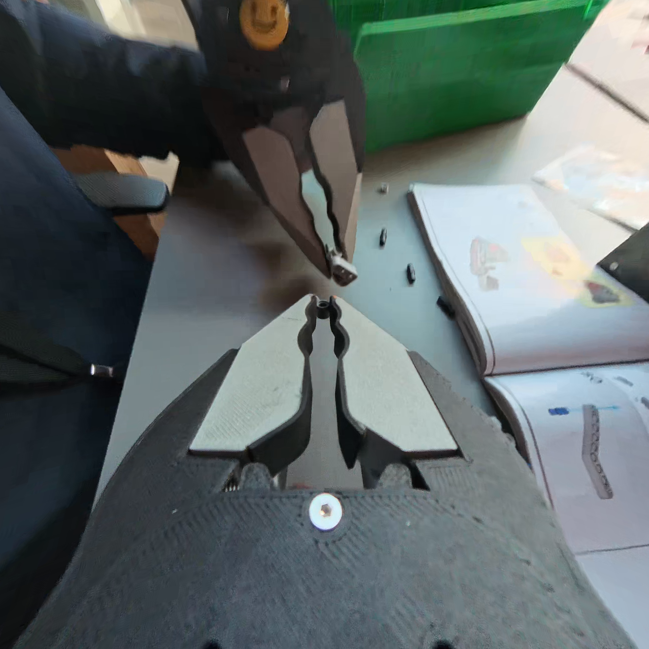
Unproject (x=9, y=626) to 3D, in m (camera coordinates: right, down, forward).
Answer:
(-0.184, 0.177, 0.159)

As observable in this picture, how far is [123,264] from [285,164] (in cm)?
16.7

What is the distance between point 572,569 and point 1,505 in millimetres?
228

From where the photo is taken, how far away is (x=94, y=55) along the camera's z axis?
0.706 feet

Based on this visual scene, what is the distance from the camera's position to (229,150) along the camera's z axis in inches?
6.48

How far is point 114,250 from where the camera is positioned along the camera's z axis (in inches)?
8.98

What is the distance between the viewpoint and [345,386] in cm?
8.1

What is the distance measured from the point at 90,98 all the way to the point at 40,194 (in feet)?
0.364

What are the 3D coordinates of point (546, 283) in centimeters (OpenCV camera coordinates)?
(16.7, -3.1, 20.6)

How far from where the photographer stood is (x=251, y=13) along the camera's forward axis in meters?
0.144

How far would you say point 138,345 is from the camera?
0.620 ft

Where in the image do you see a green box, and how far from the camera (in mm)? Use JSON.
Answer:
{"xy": [456, 77], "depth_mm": 272}

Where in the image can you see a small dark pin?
[322,311]

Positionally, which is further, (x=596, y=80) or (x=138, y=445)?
(x=596, y=80)

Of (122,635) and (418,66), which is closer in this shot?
(122,635)

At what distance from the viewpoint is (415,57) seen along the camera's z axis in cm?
24.2

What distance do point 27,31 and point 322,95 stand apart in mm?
231

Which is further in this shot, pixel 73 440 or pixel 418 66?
pixel 418 66

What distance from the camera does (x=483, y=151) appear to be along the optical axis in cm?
31.5
